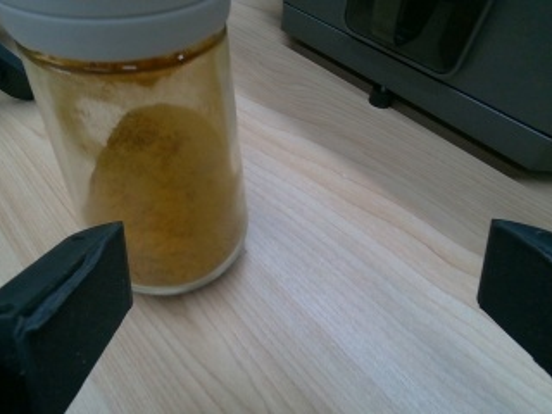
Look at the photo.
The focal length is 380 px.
Input: distance camera the jar at column 149, row 156
In inches, please. Don't guess: give "unknown" if it isn't shown.
Output: 3.7 inches
